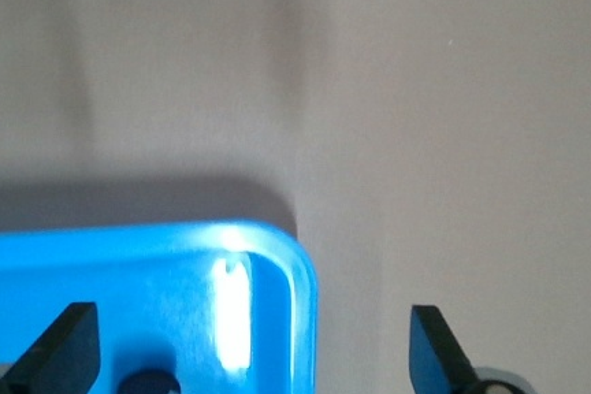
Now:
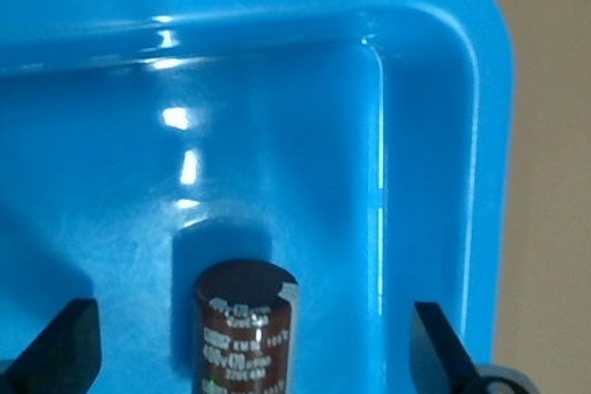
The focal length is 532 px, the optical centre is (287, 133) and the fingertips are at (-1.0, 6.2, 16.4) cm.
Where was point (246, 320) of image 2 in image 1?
out of view
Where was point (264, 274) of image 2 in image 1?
[162, 382]
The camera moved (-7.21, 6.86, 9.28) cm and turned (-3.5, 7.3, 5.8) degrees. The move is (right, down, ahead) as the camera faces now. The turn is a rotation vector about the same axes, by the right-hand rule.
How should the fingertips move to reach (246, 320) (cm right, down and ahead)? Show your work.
Same point in image 1: out of view, so can't triangulate
Estimated depth: about 13.6 cm
Right of the camera = (x - centre x) * depth / focal length = (246 - 287) * 13.6 / 532 = -1.0 cm
Down from the camera = (y - centre y) * depth / focal length = (320 - 133) * 13.6 / 532 = 4.8 cm
From the fingertips = (right, down, depth) - fingertips = (-1.0, 4.8, 13.6) - (-1.0, 6.2, 16.4) = (0.0, -1.4, -2.8) cm
Between the fingers? maybe
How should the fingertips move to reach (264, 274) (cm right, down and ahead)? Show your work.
Same point in image 1: (162, 382)
Lens distortion: small
With the camera's turn undone = (162, 382) rotated by (3.5, -7.3, -5.8) degrees = (117, 366)
Shift in x = 117 - 264 = -147 px
Pixels from centre = 117 - 287 = -170 px
Depth = (focal length * move right - pixels from centre * move ahead) / shift = (532 * (-7.21) - (-170) * 9.28) / (-147) = (-3835.72 - (-1577.6)) / (-147) = -2258.12 / (-147) = 15.4 cm
Right of the camera = (x - centre x) * depth / focal length = (264 - 287) * 15.4 / 532 = -0.7 cm
Down from the camera = (y - centre y) * depth / focal length = (274 - 133) * 15.4 / 532 = 4.1 cm
From the fingertips = (right, down, depth) - fingertips = (-0.7, 4.1, 15.4) - (-1.0, 6.2, 16.4) = (0.3, -2.1, -1.0) cm
Between the fingers? no
